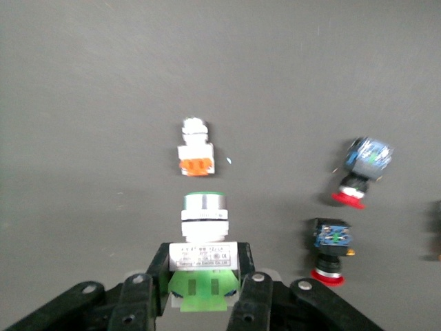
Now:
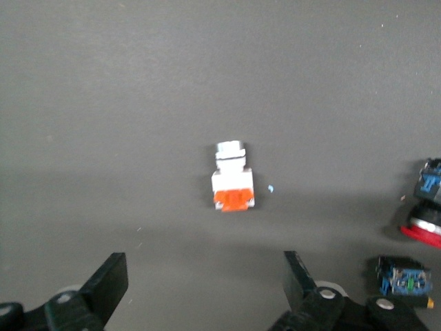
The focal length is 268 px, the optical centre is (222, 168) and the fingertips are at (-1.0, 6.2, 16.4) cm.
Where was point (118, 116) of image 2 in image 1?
[104, 98]
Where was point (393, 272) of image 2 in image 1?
[322, 228]
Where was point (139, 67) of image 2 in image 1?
[122, 57]
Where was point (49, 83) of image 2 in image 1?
[46, 68]
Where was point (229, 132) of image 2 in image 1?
[195, 113]
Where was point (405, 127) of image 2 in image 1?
[337, 113]
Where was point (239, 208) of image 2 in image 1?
[201, 174]
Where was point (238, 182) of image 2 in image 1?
[200, 153]
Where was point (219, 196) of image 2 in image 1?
[184, 163]
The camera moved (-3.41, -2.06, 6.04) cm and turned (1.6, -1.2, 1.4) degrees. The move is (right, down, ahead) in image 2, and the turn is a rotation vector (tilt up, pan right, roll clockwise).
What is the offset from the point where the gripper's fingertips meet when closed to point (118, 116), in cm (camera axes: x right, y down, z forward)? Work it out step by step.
Match in image 1: (104, 98)
Lens distortion: small
Corrected for the turn = (104, 98) rotated by (-1.6, 1.2, -1.4) degrees = (110, 109)
Parallax in x = 110 - 118 = -8 px, too small to triangulate
Depth: about 26.8 cm
Right of the camera = (x - centre x) * depth / focal length = (118 - 222) * 26.8 / 268 = -10.4 cm
Down from the camera = (y - centre y) * depth / focal length = (116 - 168) * 26.8 / 268 = -5.2 cm
Offset = (right, down, depth) - fingertips = (-10.4, -5.2, 26.8) - (-1.0, 6.2, 16.4) = (-9.4, -11.4, 10.4) cm
If I closed now, would that point be between the fingertips? no
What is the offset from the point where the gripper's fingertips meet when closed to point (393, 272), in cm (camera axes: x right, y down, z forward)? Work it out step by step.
Match in image 1: (322, 228)
Lens distortion: small
Corrected for the turn = (322, 228) rotated by (-1.6, 1.2, -1.4) degrees = (331, 234)
Parallax in x = 331 - 393 = -62 px
Pixels from centre = 331 - 222 = 109 px
Depth = (focal length * move right - pixels from centre * move ahead) / parallax = (268 * (-3.41) - 109 * 6.04) / (-62) = (-913.88 - 658.36) / (-62) = -1572.24 / (-62) = 25.4 cm
Right of the camera: about 16.5 cm
Down from the camera: about 10.0 cm
Offset = (right, down, depth) - fingertips = (16.5, 10.0, 25.4) - (-1.0, 6.2, 16.4) = (17.5, 3.8, 9.0) cm
If I closed now, would that point be between the fingertips? no
